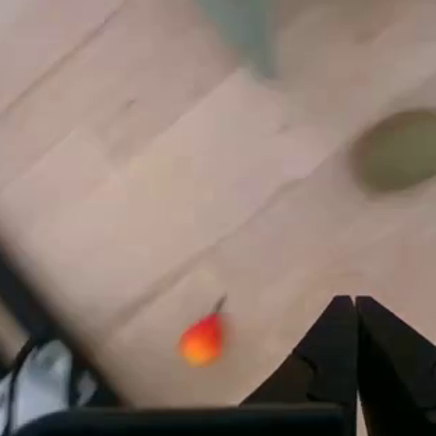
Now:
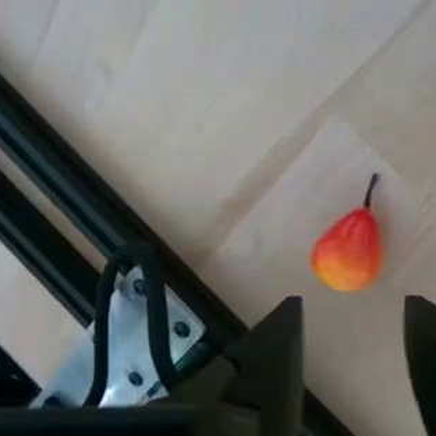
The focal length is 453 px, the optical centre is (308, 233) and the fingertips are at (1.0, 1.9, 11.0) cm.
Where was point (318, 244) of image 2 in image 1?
[183, 336]
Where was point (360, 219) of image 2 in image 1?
[210, 322]
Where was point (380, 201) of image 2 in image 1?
[223, 314]
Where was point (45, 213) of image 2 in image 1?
out of view
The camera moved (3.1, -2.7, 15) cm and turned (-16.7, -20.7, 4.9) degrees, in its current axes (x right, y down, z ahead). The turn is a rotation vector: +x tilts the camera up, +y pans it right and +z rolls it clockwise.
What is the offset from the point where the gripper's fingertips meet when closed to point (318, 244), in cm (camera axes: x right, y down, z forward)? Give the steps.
In image 1: (183, 336)
Lens distortion: small
Corrected for the turn = (183, 336) rotated by (16.7, 20.7, -4.9) degrees = (355, 203)
Disparity in y = 203 - 244 = -41 px
Pixels from centre = 203 - 233 = -30 px
Depth = (focal length * move down - pixels from centre * move ahead) / disparity = (453 * (-2.7) - (-30) * 15) / (-41) = (-1223.1 - (-450)) / (-41) = -773.1 / (-41) = 18.9 cm
Right of the camera = (x - centre x) * depth / focal length = (318 - 308) * 18.9 / 453 = 0.4 cm
Down from the camera = (y - centre y) * depth / focal length = (244 - 233) * 18.9 / 453 = 0.5 cm
From the fingertips = (right, down, depth) - fingertips = (0.4, 0.5, 18.9) - (1.0, 1.9, 11.0) = (-0.6, -1.4, 7.9) cm
Between the fingers? no
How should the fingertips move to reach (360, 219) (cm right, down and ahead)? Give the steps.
In image 1: (210, 322)
Lens distortion: small
Corrected for the turn = (210, 322) rotated by (16.7, 20.7, -4.9) degrees = (379, 188)
Disparity in y = 188 - 219 = -31 px
Pixels from centre = 188 - 233 = -45 px
Depth = (focal length * move down - pixels from centre * move ahead) / disparity = (453 * (-2.7) - (-45) * 15) / (-31) = (-1223.1 - (-675)) / (-31) = -548.1 / (-31) = 17.7 cm
Right of the camera = (x - centre x) * depth / focal length = (360 - 308) * 17.7 / 453 = 2.0 cm
Down from the camera = (y - centre y) * depth / focal length = (219 - 233) * 17.7 / 453 = -0.5 cm
From the fingertips = (right, down, depth) - fingertips = (2.0, -0.5, 17.7) - (1.0, 1.9, 11.0) = (1.0, -2.4, 6.7) cm
Between the fingers? no
